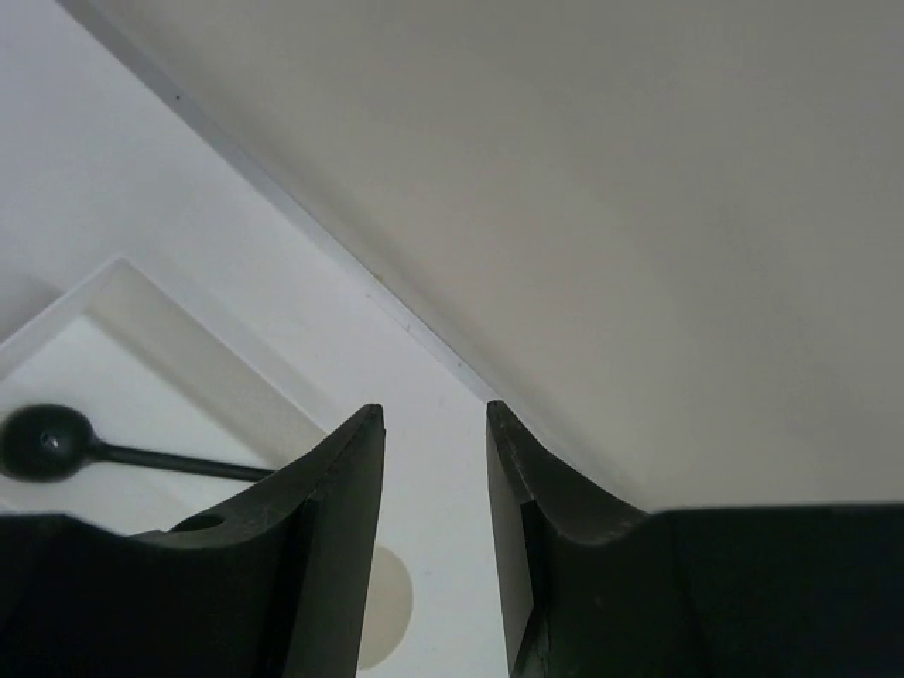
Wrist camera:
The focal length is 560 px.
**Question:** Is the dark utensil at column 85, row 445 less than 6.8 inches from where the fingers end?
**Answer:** no

